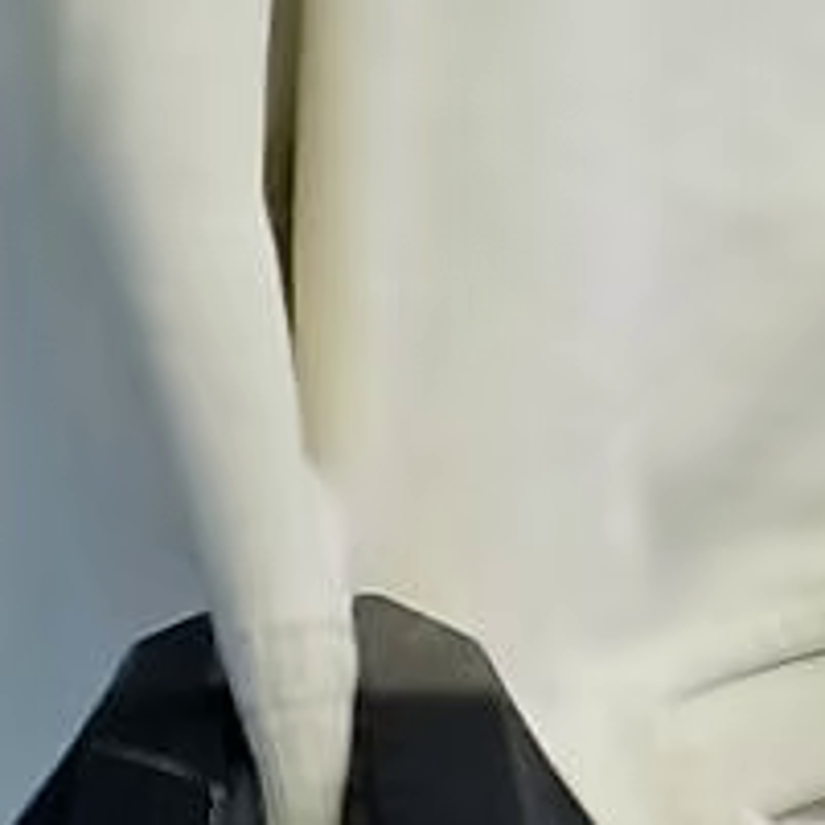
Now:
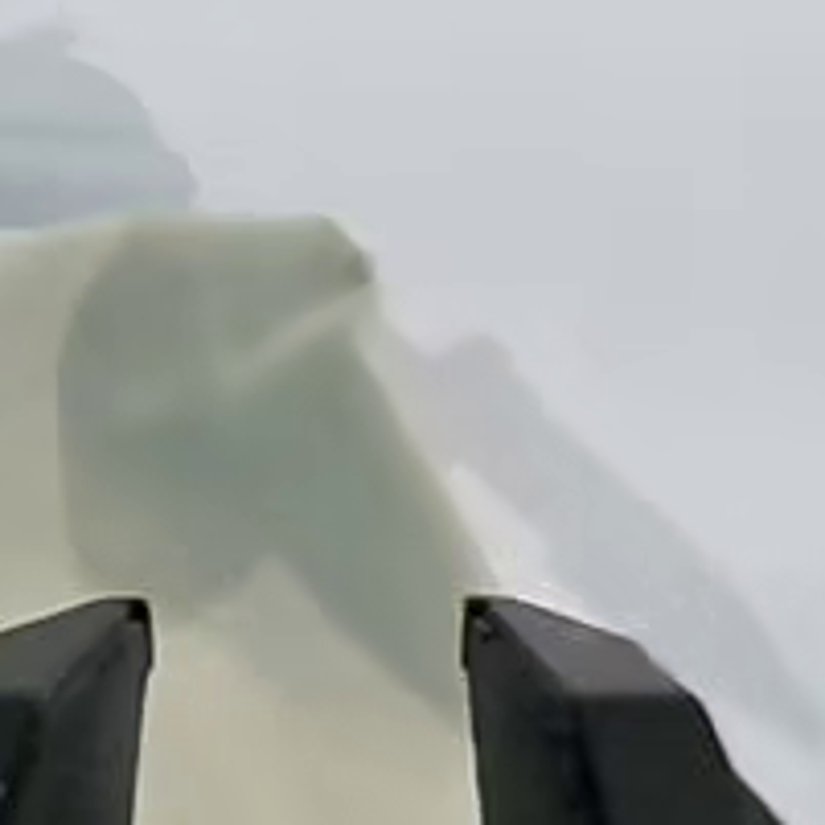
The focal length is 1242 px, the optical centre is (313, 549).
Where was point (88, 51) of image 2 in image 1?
out of view
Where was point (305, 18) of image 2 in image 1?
out of view
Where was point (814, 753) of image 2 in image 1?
out of view
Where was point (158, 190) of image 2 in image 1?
out of view
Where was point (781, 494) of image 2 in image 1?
out of view
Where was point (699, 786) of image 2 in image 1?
on the gripper
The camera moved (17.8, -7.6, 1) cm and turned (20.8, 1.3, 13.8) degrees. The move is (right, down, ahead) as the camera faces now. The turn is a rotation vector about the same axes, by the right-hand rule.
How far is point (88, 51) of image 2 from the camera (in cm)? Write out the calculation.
Same point in image 1: out of view, so can't triangulate
Depth by eye ≈ 30.3 cm
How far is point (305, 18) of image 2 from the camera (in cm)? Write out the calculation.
Same point in image 1: out of view, so can't triangulate
Depth by eye ≈ 32.0 cm
